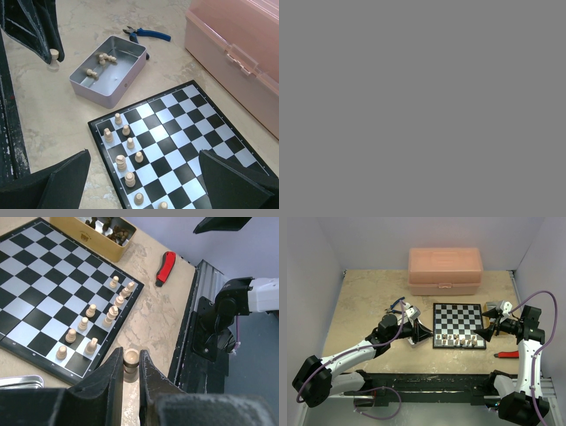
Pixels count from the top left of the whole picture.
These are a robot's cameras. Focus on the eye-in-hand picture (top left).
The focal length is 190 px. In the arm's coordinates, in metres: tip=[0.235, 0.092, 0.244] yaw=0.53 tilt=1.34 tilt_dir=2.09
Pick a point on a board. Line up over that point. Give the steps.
Board: pixel (204, 126)
Spot straight below the gripper: (140, 195)
Offset right in the image ~ 0.139 m
Offset up in the image ~ 0.147 m
Image right, in the arm's axes = (cos(yaw), sin(yaw)) = (cos(0.53), sin(0.53)) = (0.863, 0.506)
Image up, in the arm's axes = (-sin(yaw), cos(yaw)) = (-0.506, 0.863)
Move = offset right * image right + offset up * image up = 0.139 * (0.863, 0.506) + 0.147 * (-0.506, 0.863) = (0.046, 0.197) m
Target = tip + move = (0.235, 0.092) + (0.046, 0.197) = (0.281, 0.289) m
Length of the move = sqrt(0.046**2 + 0.197**2) = 0.202 m
Lined up already (within 0.02 m)? 0.202 >= 0.02, so no
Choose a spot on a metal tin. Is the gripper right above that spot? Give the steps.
Metal tin: pixel (108, 83)
Spot straight below the gripper: (140, 195)
Offset right in the image ~ -0.084 m
Offset up in the image ~ 0.279 m
Image right, in the arm's axes = (cos(yaw), sin(yaw)) = (cos(0.53), sin(0.53)) = (0.863, 0.506)
Image up, in the arm's axes = (-sin(yaw), cos(yaw)) = (-0.506, 0.863)
Move = offset right * image right + offset up * image up = -0.084 * (0.863, 0.506) + 0.279 * (-0.506, 0.863) = (-0.214, 0.198) m
Target = tip + move = (0.235, 0.092) + (-0.214, 0.198) = (0.021, 0.290) m
Length of the move = sqrt((-0.214)**2 + 0.198**2) = 0.292 m
Lined up (within 0.02 m)? 0.292 >= 0.02, so no
